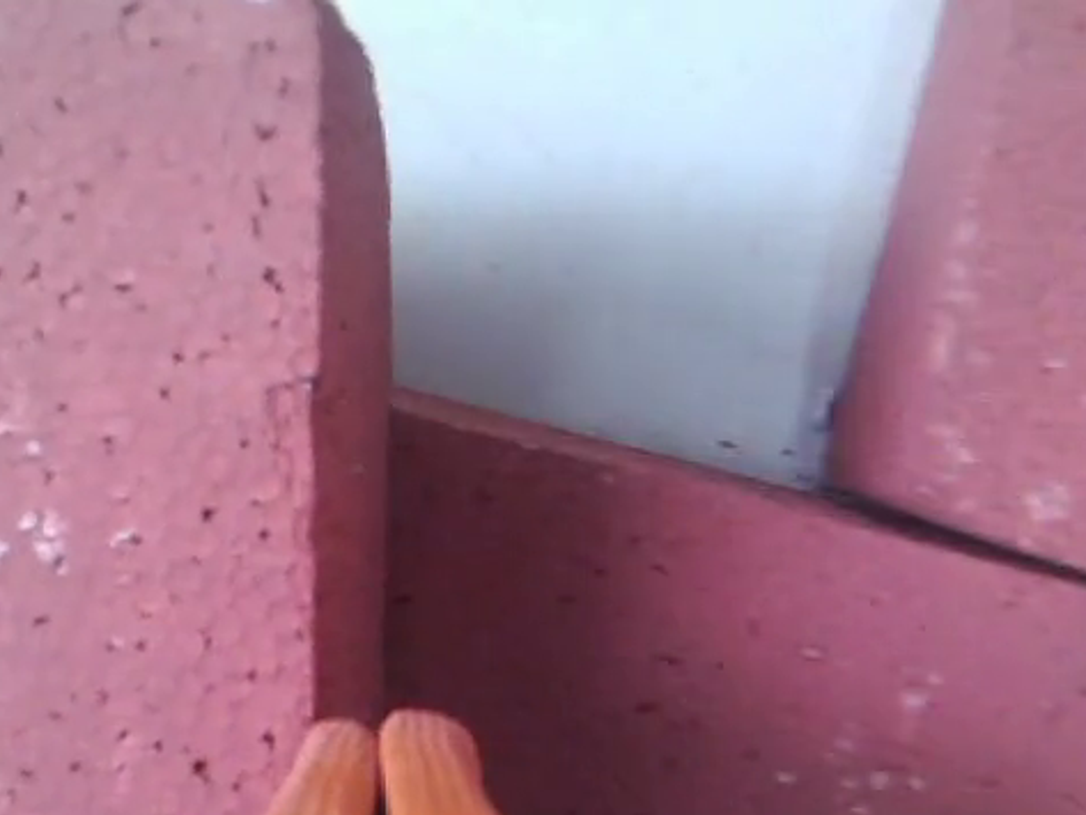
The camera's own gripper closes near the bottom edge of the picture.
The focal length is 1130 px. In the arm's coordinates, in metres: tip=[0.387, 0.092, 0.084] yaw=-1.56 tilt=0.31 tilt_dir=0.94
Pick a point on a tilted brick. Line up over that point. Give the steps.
Tilted brick: at (3, 458)
Where the gripper would land: (468, 657)
Error right in the picture ~ -0.046 m
Error up in the picture ~ 0.034 m
Picture right, in the arm's axes = (cos(yaw), sin(yaw)) = (cos(-1.56), sin(-1.56)) = (0.011, -1.000)
Picture up, in the arm's axes = (-sin(yaw), cos(yaw)) = (1.000, 0.011)
Move = error right * picture right + error up * picture up = -0.046 * (0.011, -1.000) + 0.034 * (1.000, 0.011) = (0.033, 0.046) m
Goal = tip + move = (0.387, 0.092) + (0.033, 0.046) = (0.420, 0.138) m
Length of the move = sqrt(0.033**2 + 0.046**2) = 0.057 m
Lined up before moving (within 0.02 m)? 0.057 >= 0.02, so no
